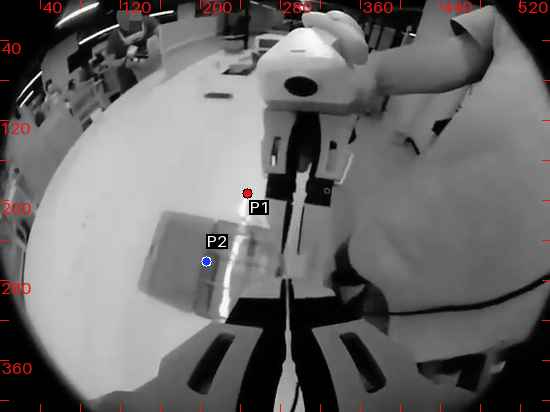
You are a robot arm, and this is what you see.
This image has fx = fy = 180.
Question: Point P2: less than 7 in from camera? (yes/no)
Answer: No.

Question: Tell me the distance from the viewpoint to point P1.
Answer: 15.0 in.

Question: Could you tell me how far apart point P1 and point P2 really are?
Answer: 6.7 in.

